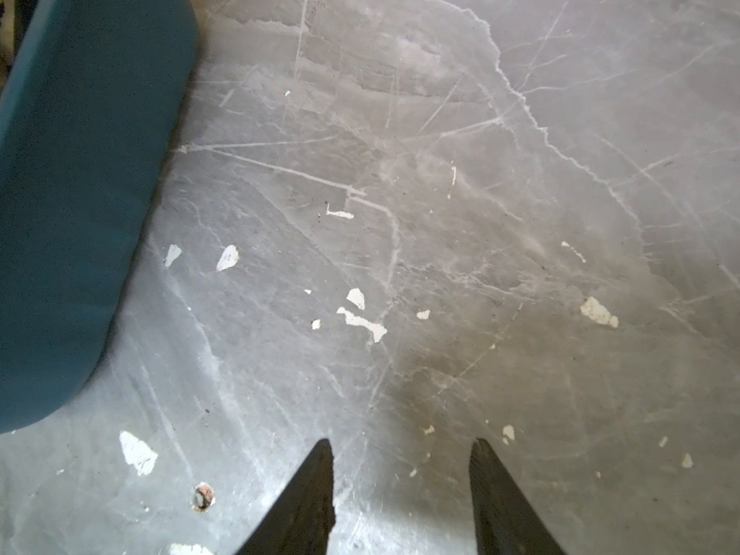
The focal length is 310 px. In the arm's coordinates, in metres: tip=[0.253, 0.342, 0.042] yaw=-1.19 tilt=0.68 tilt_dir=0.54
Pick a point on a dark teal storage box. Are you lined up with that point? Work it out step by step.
Dark teal storage box: at (45, 226)
Spot straight below the gripper: (407, 429)
Error right in the picture: about -0.121 m
Error up in the picture: about 0.067 m
Picture right, in the arm's axes = (cos(yaw), sin(yaw)) = (cos(-1.19), sin(-1.19)) = (0.372, -0.928)
Picture up, in the arm's axes = (-sin(yaw), cos(yaw)) = (0.928, 0.372)
Move = error right * picture right + error up * picture up = -0.121 * (0.372, -0.928) + 0.067 * (0.928, 0.372) = (0.017, 0.137) m
Goal = tip + move = (0.253, 0.342) + (0.017, 0.137) = (0.270, 0.479) m
Length of the move = sqrt(0.017^2 + 0.137^2) = 0.138 m
Lined up (within 0.02 m)? 0.138 >= 0.02, so no
